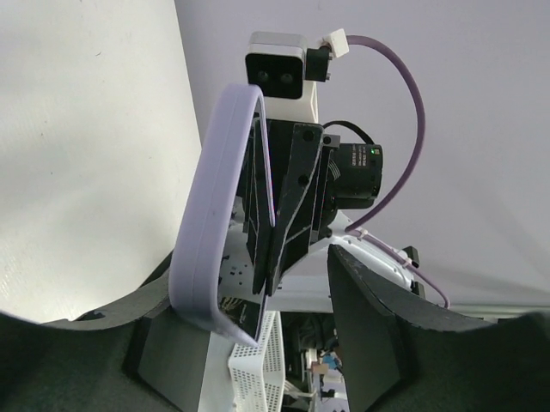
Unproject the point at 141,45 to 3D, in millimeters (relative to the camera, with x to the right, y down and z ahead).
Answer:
(-224, -272, 544)

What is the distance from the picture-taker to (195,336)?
105 millimetres

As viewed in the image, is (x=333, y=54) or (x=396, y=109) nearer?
(x=333, y=54)

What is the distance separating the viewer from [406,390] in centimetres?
6.5

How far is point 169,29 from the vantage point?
25.17 inches

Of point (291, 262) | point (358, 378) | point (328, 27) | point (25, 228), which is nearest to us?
point (358, 378)

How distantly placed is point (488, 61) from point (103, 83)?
0.686m

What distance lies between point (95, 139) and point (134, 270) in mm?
206

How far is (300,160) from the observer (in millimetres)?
236

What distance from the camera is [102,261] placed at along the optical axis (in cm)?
45.7

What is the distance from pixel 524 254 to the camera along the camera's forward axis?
31.04 inches

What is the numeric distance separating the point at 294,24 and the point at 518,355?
78.0 cm

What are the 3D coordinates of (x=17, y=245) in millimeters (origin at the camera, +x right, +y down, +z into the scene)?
(-265, 34, 337)

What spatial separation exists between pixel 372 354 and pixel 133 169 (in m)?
0.516

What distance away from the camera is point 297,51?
0.231 m

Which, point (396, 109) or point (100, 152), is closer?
point (100, 152)

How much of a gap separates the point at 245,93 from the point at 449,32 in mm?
711

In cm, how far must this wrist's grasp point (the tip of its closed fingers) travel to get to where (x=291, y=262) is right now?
9.9

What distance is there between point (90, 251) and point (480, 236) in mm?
804

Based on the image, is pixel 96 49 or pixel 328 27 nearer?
pixel 96 49

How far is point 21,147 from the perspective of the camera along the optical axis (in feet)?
1.122

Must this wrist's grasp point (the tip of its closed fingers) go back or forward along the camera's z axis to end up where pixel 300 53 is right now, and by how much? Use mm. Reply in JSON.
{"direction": "forward", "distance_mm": 81}

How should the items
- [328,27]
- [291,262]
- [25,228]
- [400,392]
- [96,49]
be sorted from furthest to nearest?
[328,27], [96,49], [25,228], [291,262], [400,392]

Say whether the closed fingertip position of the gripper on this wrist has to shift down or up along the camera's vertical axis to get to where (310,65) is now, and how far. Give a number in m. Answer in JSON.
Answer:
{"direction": "up", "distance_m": 0.121}

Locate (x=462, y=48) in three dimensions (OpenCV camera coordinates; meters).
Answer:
(0.358, -0.319, 0.651)

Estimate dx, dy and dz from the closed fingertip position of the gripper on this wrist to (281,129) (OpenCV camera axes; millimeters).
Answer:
(3, -79, 105)

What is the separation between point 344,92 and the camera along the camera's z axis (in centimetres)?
73.0
